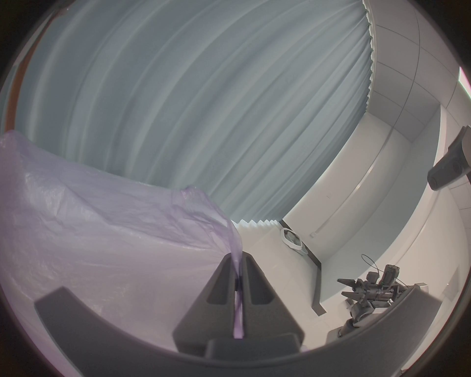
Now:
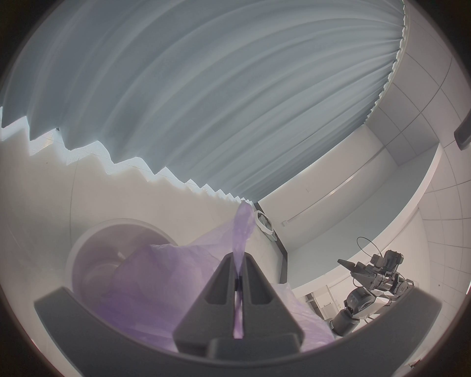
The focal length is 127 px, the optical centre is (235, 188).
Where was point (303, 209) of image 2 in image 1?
[328, 216]
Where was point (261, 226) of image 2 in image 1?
[288, 243]
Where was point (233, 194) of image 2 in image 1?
[255, 219]
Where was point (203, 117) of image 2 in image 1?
[211, 178]
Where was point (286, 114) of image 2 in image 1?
[282, 145]
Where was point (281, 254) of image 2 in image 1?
[315, 266]
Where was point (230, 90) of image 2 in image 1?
[226, 151]
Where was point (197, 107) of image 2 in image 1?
[205, 171]
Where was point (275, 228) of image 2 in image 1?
[304, 241]
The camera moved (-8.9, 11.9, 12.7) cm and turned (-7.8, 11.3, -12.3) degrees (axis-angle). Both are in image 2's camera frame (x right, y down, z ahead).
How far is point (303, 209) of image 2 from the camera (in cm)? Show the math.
In image 1: (328, 216)
Lens distortion: too large to triangulate
Depth ~ 191.7 cm
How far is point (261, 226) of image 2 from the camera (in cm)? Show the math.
In image 1: (288, 243)
Lens distortion: too large to triangulate
Depth ~ 165.7 cm
